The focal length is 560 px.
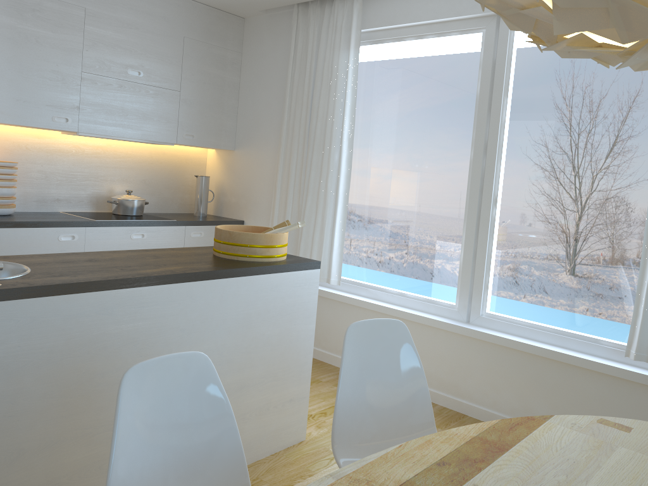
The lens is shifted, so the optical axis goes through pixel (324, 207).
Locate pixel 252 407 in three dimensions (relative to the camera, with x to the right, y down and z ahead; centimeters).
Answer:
(-33, 94, 263)

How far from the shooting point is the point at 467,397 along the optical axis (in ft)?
11.3

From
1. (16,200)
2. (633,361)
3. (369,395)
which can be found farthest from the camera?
(16,200)

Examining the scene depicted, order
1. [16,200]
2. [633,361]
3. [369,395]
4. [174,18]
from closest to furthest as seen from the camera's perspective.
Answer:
[369,395] < [633,361] < [16,200] < [174,18]

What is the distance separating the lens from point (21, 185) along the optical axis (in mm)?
4016

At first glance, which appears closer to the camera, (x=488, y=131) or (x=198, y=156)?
(x=488, y=131)

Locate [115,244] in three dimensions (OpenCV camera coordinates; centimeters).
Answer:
(-148, 26, 397)

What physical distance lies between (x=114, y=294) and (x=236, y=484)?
2.85 feet

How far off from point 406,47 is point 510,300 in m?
1.84

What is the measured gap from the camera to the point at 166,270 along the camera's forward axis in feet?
7.51

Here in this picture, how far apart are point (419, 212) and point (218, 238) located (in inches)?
61.8

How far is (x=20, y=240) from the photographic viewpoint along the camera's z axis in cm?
349

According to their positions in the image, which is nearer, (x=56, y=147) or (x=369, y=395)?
(x=369, y=395)

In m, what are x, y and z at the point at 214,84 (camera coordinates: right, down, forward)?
(-0.92, -1.04, 4.71)

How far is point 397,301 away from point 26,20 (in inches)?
120

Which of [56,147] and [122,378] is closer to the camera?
[122,378]

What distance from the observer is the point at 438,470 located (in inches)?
51.4

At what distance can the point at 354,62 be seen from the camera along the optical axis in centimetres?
404

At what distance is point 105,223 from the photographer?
3896 millimetres

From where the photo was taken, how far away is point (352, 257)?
13.7ft

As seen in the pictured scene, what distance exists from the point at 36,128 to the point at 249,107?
1688 mm

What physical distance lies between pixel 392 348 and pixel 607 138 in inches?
73.9

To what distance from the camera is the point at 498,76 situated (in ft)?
11.2
